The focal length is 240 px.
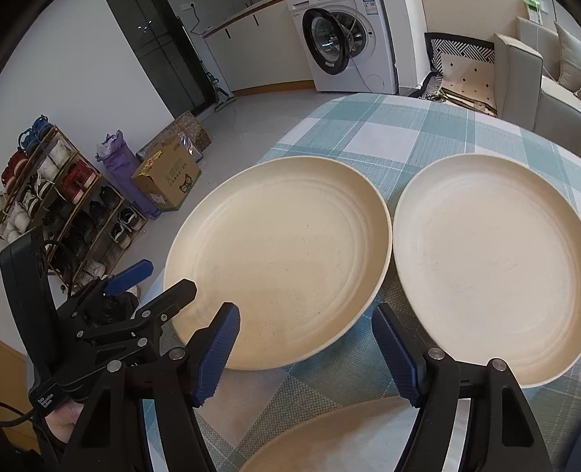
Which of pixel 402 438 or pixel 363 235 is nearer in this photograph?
pixel 402 438

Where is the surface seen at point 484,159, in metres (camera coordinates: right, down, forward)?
(0.173, -0.073, 0.150)

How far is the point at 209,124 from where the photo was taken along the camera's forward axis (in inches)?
76.63

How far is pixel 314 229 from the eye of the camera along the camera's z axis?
0.636 feet

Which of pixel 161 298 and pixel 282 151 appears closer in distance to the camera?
pixel 161 298

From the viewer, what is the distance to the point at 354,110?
308mm

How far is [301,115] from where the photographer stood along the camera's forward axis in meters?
1.383

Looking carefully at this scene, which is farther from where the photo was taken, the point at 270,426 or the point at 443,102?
the point at 443,102

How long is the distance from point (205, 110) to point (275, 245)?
2.483 m

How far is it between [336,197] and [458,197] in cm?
10.9

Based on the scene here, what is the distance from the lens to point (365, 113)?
0.295m

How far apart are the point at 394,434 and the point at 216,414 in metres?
0.123

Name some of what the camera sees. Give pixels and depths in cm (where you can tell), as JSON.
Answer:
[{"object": "purple bag", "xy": [122, 170], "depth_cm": 99.2}, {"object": "cardboard box", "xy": [167, 183], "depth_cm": 109.4}, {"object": "table", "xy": [408, 137], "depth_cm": 23.5}, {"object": "shoe rack", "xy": [59, 204]}, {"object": "washing machine", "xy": [347, 36]}]

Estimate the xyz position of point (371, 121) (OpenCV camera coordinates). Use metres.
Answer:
(0.107, -0.156, 0.276)

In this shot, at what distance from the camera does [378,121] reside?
0.272 metres

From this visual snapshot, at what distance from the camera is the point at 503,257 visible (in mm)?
122

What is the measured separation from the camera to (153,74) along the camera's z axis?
1532mm

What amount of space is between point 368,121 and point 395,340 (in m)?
0.287
